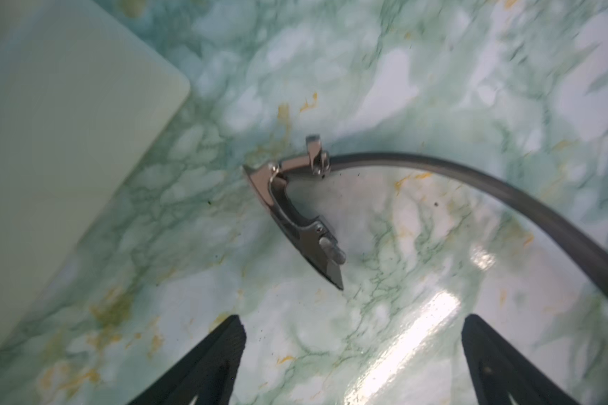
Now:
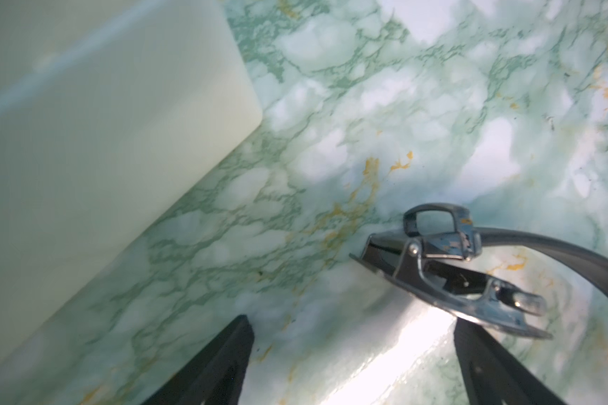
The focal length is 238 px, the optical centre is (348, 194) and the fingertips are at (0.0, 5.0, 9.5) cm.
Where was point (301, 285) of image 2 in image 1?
[241, 208]
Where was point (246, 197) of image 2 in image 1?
[189, 149]
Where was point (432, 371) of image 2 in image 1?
[356, 264]
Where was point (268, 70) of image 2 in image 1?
[190, 50]
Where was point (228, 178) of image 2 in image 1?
[175, 137]
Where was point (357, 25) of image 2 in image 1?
out of view
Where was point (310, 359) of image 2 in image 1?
[256, 260]
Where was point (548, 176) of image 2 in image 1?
[449, 92]
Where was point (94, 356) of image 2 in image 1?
[109, 267]
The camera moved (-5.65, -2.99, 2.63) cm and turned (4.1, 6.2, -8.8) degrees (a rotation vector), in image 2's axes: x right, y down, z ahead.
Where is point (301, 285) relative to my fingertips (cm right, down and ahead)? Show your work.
In image 1: (241, 208)
Lens distortion: small
Corrected for the turn = (241, 208) rotated by (-4.1, -6.2, 8.8) degrees = (206, 207)
Parallax in x = 206 - 301 = -95 px
Pixels from centre = 206 - 348 = -142 px
Depth = (focal length * move right - pixels from centre * move ahead) / parallax = (238 * (-5.65) - (-142) * 2.63) / (-95) = (-1344.7 - (-373.46)) / (-95) = -971.24 / (-95) = 10.2 cm
Right of the camera ~ -2.0 cm
Down from the camera ~ 3.7 cm
Offset = (right, down, depth) - fingertips = (-2.0, 3.7, 10.2) - (0.0, 5.0, 9.5) = (-2.0, -1.3, 0.7) cm
Would closing now pinch that exact spot? maybe
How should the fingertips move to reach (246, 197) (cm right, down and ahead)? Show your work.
In image 1: (189, 149)
Lens distortion: small
Corrected for the turn = (189, 149) rotated by (-4.1, -6.2, 8.8) degrees = (160, 136)
Parallax in x = 160 - 246 = -86 px
Pixels from centre = 160 - 348 = -188 px
Depth = (focal length * move right - pixels from centre * move ahead) / parallax = (238 * (-5.65) - (-188) * 2.63) / (-86) = (-1344.7 - (-494.44)) / (-86) = -850.26 / (-86) = 9.9 cm
Right of the camera = (x - centre x) * depth / focal length = (246 - 348) * 9.9 / 238 = -4.2 cm
Down from the camera = (y - centre y) * depth / focal length = (197 - 194) * 9.9 / 238 = 0.1 cm
Offset = (right, down, depth) - fingertips = (-4.2, 0.1, 9.9) - (0.0, 5.0, 9.5) = (-4.2, -4.9, 0.4) cm
Would closing now pinch that exact spot? no
